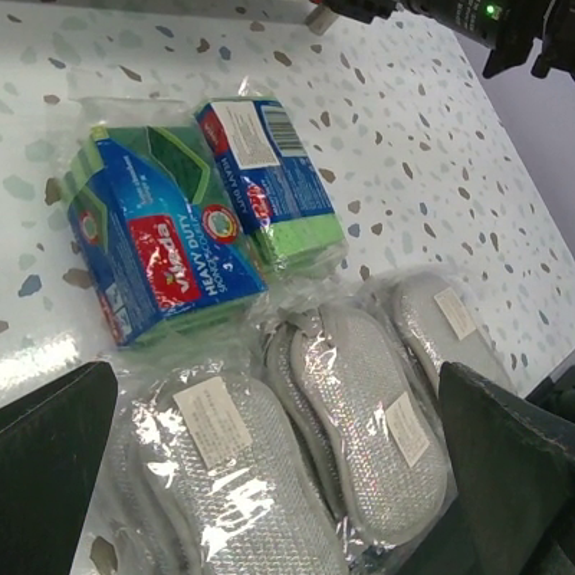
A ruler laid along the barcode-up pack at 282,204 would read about one hundred twenty-three millimetres.
